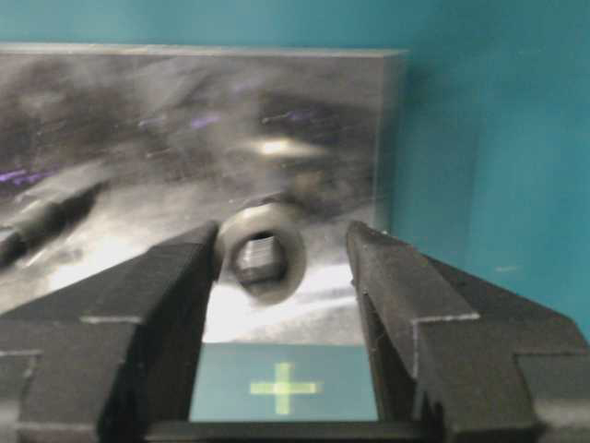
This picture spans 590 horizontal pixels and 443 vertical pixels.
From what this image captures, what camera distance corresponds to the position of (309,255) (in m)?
0.200

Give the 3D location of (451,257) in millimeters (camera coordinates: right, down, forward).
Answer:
(60, 10, 225)

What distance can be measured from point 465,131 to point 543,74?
0.031m

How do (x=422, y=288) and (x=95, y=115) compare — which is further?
(x=95, y=115)

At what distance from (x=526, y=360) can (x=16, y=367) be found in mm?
67

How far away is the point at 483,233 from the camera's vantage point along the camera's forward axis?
0.221 metres

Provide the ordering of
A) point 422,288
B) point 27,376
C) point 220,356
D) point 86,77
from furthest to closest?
point 220,356, point 86,77, point 422,288, point 27,376

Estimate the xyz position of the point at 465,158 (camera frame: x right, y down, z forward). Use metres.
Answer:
(0.061, -0.025, 0.212)

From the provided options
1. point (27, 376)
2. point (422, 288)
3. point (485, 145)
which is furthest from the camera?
point (485, 145)

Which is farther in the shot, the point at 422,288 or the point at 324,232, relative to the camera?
the point at 324,232

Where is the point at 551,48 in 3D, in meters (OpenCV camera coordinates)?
(0.086, -0.060, 0.198)

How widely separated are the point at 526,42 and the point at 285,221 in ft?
0.338

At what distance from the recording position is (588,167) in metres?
0.211

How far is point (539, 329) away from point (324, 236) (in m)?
0.115

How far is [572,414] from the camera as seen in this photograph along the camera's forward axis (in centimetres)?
7.1

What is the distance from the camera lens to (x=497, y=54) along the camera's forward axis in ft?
0.653

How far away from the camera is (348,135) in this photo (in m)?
0.185

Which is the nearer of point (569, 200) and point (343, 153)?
point (343, 153)

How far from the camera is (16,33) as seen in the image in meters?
0.203

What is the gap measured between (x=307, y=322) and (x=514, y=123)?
0.326ft

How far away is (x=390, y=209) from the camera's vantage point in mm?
219

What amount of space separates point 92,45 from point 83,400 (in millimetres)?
161

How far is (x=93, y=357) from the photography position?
0.079 meters
